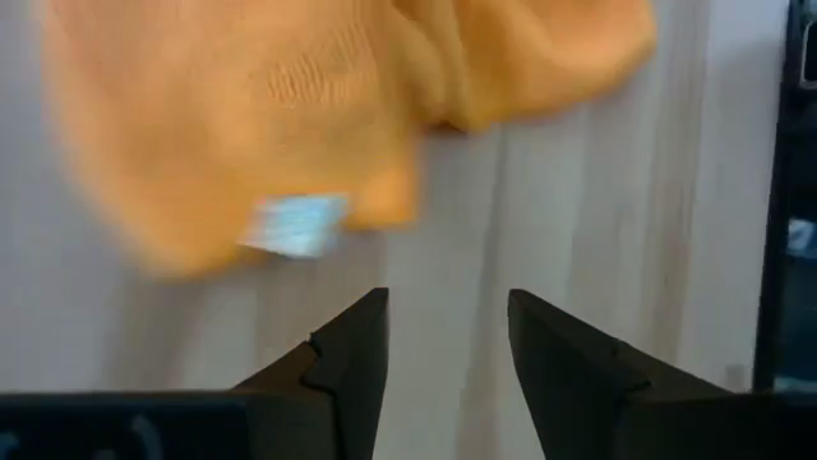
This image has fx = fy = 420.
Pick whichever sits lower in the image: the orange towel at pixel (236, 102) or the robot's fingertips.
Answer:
The robot's fingertips.
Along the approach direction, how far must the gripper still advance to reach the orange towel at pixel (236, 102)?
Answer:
Approx. 3 centimeters.
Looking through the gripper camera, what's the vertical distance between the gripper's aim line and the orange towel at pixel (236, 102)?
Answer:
Up 5 centimeters.
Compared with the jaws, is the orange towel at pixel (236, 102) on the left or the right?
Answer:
Left.
